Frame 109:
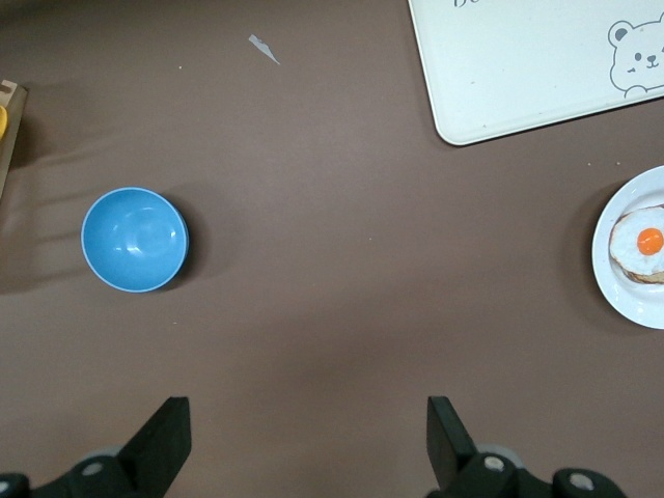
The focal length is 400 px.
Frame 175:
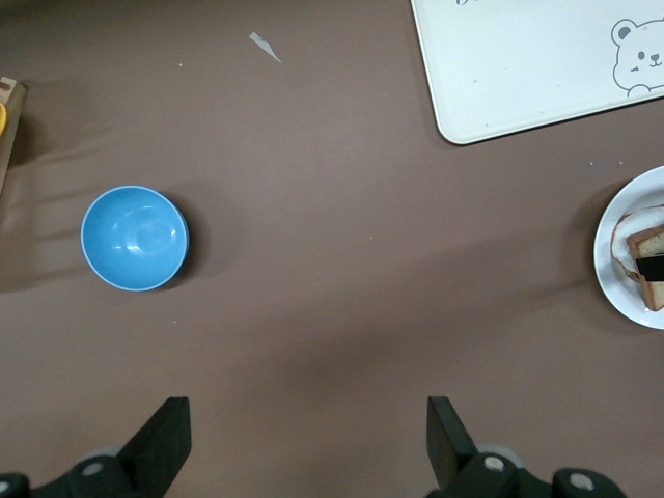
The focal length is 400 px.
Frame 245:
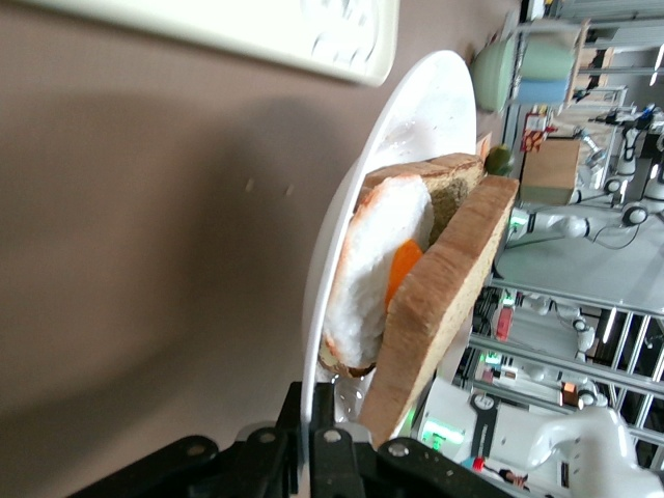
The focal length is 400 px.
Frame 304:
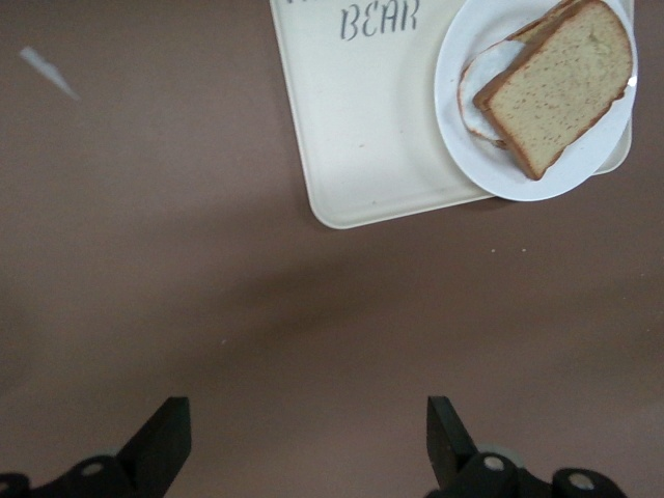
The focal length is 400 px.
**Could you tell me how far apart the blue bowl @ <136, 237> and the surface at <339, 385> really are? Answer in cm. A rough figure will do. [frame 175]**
35 centimetres

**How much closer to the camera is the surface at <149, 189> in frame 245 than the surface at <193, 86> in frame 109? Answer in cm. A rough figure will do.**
37 centimetres

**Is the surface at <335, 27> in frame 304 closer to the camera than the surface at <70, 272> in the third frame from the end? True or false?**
True

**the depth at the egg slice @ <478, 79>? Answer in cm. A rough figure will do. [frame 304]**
40 centimetres

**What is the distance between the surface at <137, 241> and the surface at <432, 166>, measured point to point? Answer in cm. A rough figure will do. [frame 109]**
42 centimetres

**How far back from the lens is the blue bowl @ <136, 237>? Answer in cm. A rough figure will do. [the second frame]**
55 centimetres

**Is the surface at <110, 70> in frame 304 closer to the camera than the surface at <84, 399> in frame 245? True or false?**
False

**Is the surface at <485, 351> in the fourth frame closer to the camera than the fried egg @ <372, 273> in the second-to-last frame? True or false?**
False

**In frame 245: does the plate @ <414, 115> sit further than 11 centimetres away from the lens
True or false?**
True

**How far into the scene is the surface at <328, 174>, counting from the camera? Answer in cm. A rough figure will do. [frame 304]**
41 centimetres

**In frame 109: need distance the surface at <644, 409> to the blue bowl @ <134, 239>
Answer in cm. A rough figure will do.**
77 centimetres

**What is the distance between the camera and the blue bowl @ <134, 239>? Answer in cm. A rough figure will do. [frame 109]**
55 centimetres

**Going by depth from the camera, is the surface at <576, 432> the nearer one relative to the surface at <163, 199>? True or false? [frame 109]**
False

